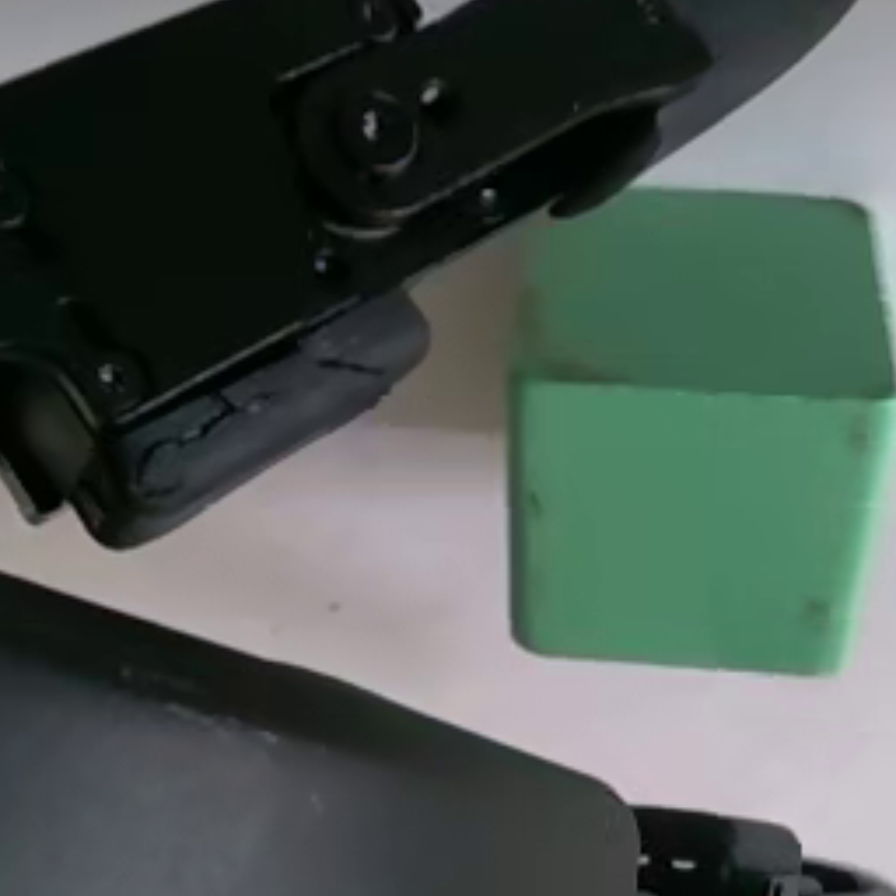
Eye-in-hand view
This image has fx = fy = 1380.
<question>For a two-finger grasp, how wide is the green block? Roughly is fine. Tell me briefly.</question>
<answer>Close to 0.04 m.</answer>
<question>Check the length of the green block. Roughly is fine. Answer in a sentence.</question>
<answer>It measures roughly 0.06 m.</answer>
